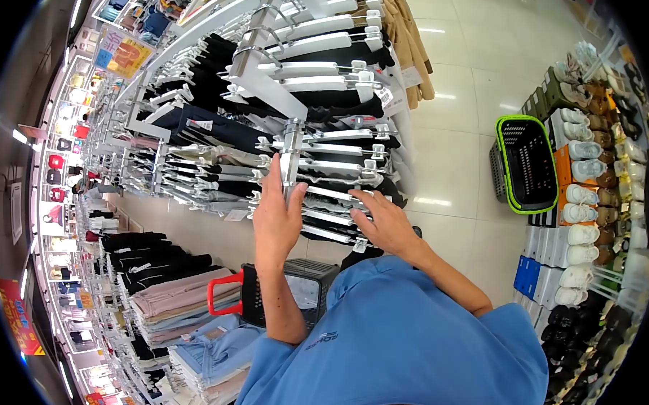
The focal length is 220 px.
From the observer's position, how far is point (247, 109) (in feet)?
1.375

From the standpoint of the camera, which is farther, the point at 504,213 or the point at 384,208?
the point at 504,213

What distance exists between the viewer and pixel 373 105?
0.331 meters

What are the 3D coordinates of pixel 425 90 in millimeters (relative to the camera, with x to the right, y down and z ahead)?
(322, -355, 583)

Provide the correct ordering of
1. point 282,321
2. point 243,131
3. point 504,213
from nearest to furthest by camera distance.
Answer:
point 282,321 < point 243,131 < point 504,213

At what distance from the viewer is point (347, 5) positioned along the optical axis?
0.935 feet

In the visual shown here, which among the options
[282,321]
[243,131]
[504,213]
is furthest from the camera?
[504,213]

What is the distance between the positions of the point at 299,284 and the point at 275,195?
1.233 metres

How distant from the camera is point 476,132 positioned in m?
1.265

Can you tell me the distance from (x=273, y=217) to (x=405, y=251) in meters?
0.229

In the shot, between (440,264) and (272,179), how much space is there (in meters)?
0.329

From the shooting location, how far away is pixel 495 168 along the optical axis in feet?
3.554

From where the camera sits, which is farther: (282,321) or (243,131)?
(243,131)

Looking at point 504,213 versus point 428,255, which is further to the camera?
point 504,213

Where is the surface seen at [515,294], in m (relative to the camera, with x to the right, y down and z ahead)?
(1.372, 0.671, 1.033)

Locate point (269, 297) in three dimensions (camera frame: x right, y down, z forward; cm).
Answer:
(-9.1, 15.7, 33.3)

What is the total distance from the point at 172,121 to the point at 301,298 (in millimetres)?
1300

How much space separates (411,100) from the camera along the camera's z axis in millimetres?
609

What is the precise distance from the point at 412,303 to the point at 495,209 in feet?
4.550

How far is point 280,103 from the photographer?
315 millimetres

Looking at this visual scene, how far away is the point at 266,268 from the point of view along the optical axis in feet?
1.011

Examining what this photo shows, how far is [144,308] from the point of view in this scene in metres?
0.862

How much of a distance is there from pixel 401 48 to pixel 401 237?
0.416 meters
